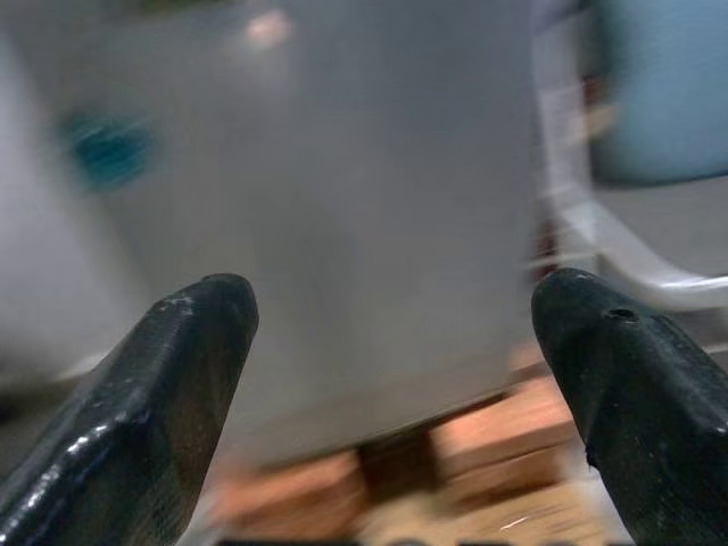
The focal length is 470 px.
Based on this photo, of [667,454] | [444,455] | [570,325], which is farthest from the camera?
[444,455]

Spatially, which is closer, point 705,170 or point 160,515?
point 160,515

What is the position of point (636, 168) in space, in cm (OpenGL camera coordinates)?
(50.5, 19.2, -86.0)

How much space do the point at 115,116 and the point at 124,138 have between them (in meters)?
0.018

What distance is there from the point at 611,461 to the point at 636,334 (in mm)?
21

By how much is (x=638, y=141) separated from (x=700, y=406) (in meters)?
0.941

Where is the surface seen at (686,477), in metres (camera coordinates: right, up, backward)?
(0.041, -0.026, -0.059)

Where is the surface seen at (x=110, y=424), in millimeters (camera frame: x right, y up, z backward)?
(-31, -19, -57)

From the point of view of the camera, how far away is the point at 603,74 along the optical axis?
83.3 cm

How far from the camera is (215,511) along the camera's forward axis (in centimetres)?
80.0

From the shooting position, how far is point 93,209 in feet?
1.378

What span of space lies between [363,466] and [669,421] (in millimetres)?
779

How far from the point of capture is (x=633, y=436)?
0.069m

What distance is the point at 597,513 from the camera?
79.0 cm

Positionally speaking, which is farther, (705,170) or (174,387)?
(705,170)

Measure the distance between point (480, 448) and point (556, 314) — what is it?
70.3 centimetres

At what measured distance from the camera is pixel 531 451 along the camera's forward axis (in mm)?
758

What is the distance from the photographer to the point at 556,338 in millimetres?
91

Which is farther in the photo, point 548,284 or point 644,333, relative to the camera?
point 548,284

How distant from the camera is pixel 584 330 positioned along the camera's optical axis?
0.082m

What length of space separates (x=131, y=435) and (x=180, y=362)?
0.012 m

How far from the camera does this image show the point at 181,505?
0.070 meters

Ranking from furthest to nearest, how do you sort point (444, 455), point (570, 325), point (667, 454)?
point (444, 455) → point (570, 325) → point (667, 454)
